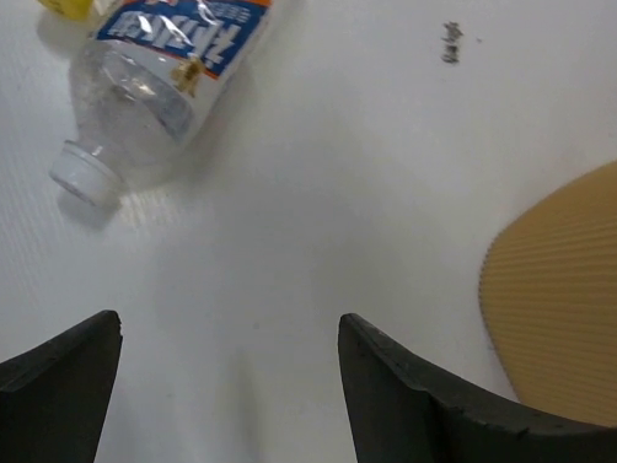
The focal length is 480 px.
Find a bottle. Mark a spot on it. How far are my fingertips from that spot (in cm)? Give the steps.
Where the fingertips would meet: at (226, 324), depth ≈ 14.9 cm
Bottle: at (151, 71), depth ≈ 20.8 cm
Forward = object depth - fingertip depth = 20.8 - 14.9 = 5.9 cm
Right of the fingertips ≈ -3.5 cm
Down from the fingertips ≈ -10.1 cm
Straight-line distance = √(forward² + right² + down²) = √(5.9² + (-3.5)² + (-10.1)²) = 12.2 cm
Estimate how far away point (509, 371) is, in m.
0.305
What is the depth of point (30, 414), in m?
0.090
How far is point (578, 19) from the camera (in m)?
0.347
